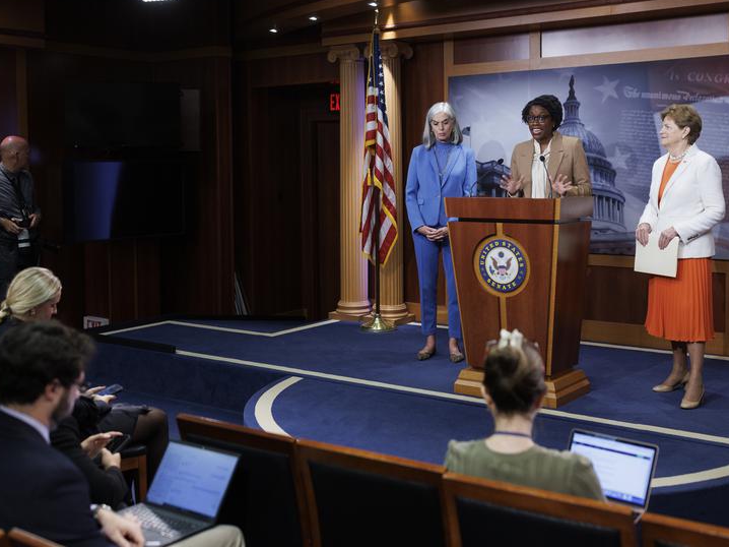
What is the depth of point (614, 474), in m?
2.492
